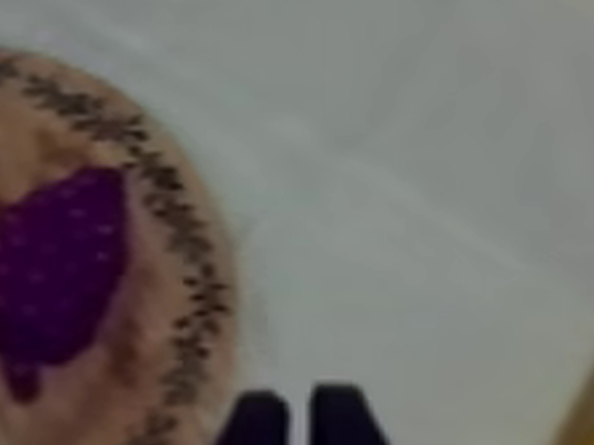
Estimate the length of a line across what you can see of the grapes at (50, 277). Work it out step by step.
True size ≈ 8.5 cm
Edge pixels: (50, 181), (50, 366)
Size in pixels = 366 − 181 = 185 px
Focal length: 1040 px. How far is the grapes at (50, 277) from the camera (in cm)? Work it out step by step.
Depth = focal length × true size / size in pixels = 1040 × 8.5 / 185 = 47.8 cm
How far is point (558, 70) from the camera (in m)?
0.625
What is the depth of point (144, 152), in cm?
52.5
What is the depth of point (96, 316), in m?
0.461
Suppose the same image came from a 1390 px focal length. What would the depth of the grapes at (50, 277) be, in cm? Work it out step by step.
Depth = focal length × true size / size in pixels = 1390 × 8.5 / 185 = 63.9 cm
